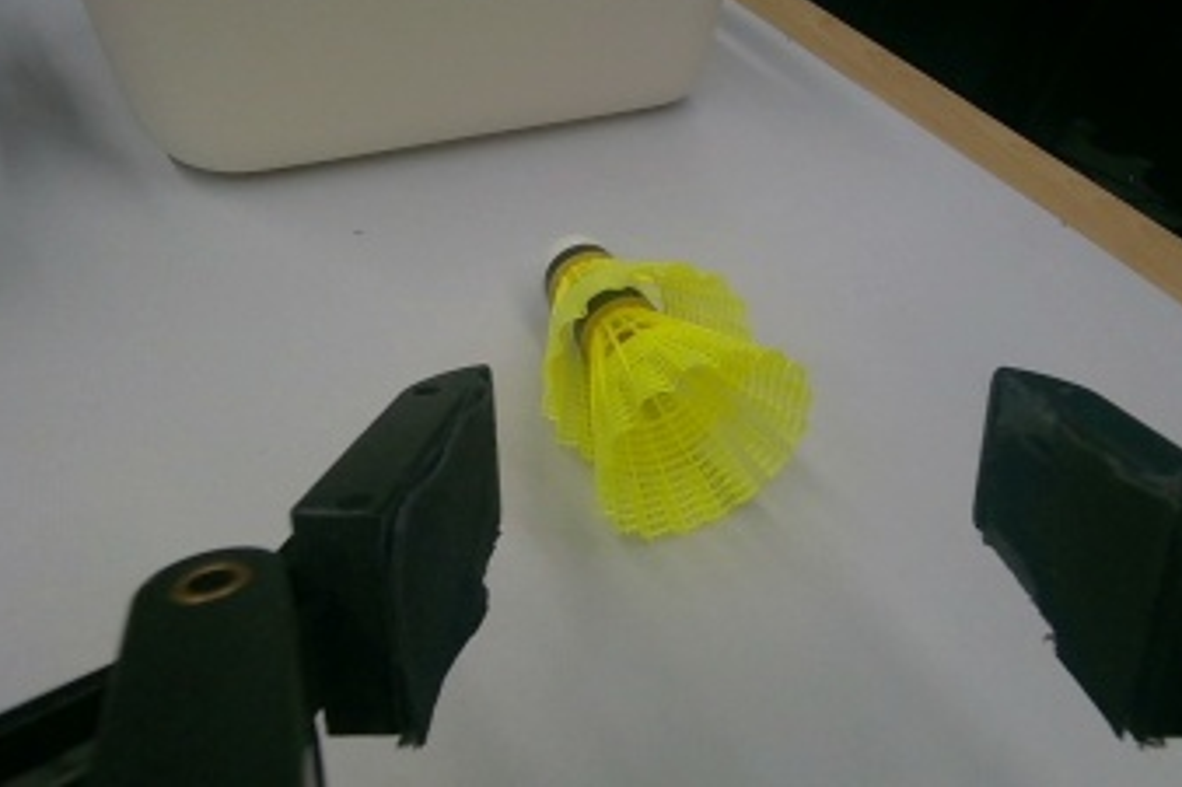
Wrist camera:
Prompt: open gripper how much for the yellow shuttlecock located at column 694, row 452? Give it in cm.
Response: Somewhere near 6.4 cm.

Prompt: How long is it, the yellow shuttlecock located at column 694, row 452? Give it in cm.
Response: I'd say 9.6 cm.

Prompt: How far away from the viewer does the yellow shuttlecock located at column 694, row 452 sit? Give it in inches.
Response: It's 9.1 in away.

